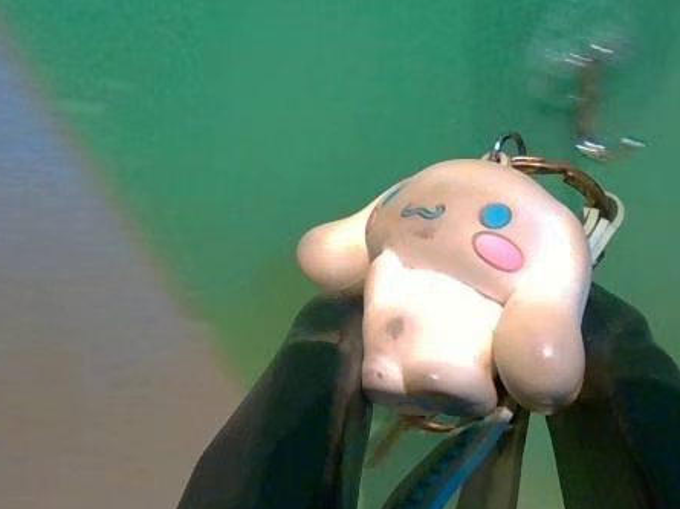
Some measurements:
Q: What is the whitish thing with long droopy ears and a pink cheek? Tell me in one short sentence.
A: It is a cartoon character figure on a keyring.
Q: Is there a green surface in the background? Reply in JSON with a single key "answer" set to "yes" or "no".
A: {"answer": "yes"}
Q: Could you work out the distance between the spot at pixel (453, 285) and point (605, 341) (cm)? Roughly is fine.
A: 2 centimeters.
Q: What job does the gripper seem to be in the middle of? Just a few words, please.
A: Picking up a keychain
